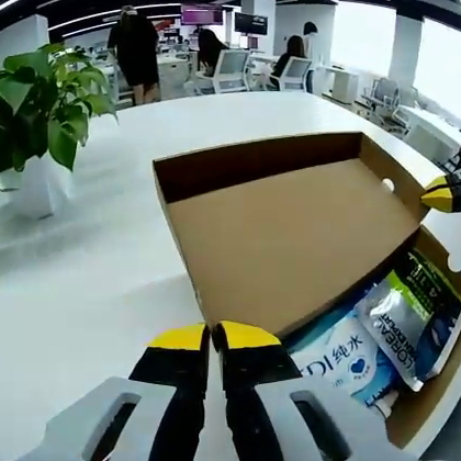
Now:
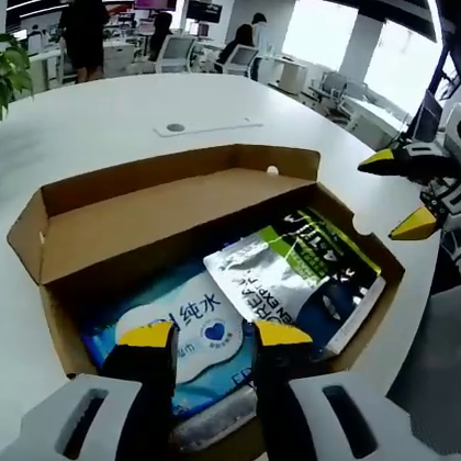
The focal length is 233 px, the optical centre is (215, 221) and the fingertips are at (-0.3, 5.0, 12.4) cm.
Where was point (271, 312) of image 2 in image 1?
[401, 346]
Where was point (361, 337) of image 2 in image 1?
[454, 358]
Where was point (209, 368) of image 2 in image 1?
[352, 395]
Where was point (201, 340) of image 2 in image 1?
[348, 375]
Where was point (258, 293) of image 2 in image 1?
[392, 331]
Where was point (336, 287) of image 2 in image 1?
[438, 319]
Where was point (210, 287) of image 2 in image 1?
[354, 329]
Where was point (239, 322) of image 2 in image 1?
[375, 355]
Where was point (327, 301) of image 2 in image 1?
[433, 332]
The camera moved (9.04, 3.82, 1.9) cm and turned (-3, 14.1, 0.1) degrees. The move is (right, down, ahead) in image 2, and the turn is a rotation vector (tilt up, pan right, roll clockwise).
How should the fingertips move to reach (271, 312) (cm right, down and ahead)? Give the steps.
Match in image 1: (401, 346)
Lens distortion: too large to triangulate
Depth by eye ~ 16.4 cm
Right of the camera ~ 4.3 cm
Down from the camera ~ 7.0 cm
From the fingertips = (right, down, depth) - fingertips = (4.3, 7.0, 16.4) - (-0.3, 5.0, 12.4) = (4.6, 2.0, 4.0) cm
Would the fingertips close on that exact spot? no
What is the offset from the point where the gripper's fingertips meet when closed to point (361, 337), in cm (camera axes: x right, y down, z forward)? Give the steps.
Match in image 1: (454, 358)
Lens distortion: too large to triangulate
Depth by eye ~ 14.7 cm
Right of the camera ~ 12.1 cm
Down from the camera ~ 9.7 cm
From the fingertips = (right, down, depth) - fingertips = (12.1, 9.7, 14.7) - (-0.3, 5.0, 12.4) = (12.4, 4.7, 2.3) cm
Would the fingertips close on that exact spot? no
